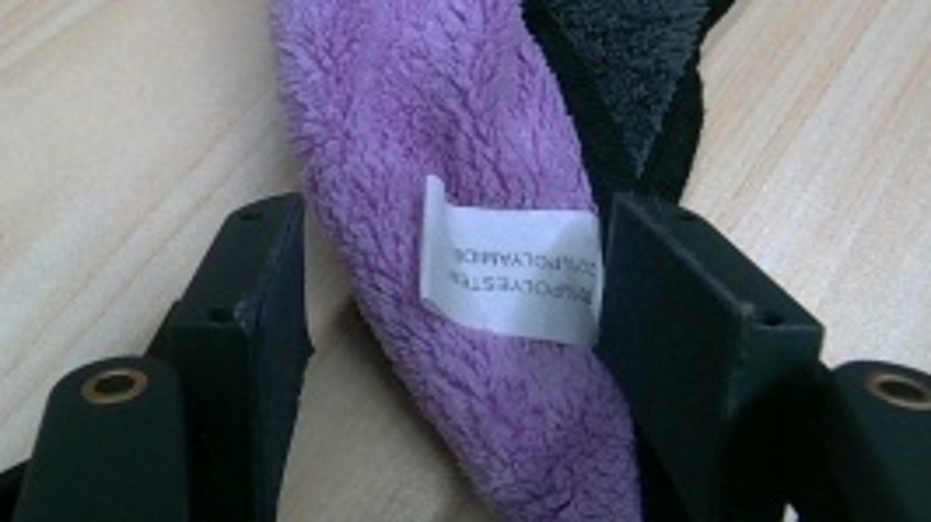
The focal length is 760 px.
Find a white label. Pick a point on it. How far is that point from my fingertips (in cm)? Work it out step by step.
Where the fingertips would meet: at (456, 254), depth: about 11.4 cm
White label: at (509, 261), depth: about 10.0 cm
Ahead = object depth - fingertip depth = 10.0 - 11.4 = -1.4 cm
Right of the fingertips: about 0.6 cm
Down from the fingertips: about 0.0 cm
Distance = sqrt(ahead^2 + right^2 + down^2) = sqrt((-1.4)^2 + 0.6^2 + 0.0^2) = 1.5 cm
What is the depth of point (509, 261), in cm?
10.0
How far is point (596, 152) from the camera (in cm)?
11.3
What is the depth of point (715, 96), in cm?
14.3
